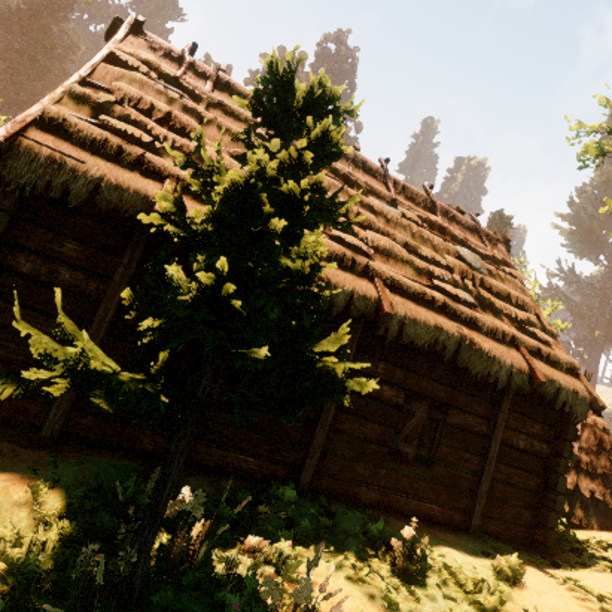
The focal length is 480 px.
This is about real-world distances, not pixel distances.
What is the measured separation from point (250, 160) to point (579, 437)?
39.7 ft

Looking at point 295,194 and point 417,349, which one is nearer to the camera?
point 295,194

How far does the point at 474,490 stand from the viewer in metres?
10.1

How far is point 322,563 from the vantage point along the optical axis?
709 centimetres

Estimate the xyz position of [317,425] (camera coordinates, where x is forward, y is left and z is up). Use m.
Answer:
(8.59, -0.25, -2.00)

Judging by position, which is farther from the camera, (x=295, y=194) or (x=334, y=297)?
(x=334, y=297)

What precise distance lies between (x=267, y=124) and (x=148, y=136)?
2.95 m

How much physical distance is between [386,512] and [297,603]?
3.97 m

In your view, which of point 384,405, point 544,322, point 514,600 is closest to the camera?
point 514,600

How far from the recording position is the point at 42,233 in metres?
6.88

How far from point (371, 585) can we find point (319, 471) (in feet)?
7.18

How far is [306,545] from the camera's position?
7.41 metres

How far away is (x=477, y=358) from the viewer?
950cm

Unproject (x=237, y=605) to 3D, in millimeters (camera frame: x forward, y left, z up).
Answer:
(5628, 699, -3159)

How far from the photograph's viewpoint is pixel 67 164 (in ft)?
21.7

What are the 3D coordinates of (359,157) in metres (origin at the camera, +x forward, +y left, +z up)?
(12.58, -1.50, 4.13)

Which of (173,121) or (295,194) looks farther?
(173,121)

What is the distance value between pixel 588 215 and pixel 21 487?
85.3 meters

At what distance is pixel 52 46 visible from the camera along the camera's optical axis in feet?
167

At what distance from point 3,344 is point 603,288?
282 ft

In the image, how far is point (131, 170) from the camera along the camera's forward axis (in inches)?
287

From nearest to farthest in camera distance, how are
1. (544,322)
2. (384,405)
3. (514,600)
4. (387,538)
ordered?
(514,600) < (387,538) < (384,405) < (544,322)

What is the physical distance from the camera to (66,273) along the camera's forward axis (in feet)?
23.2
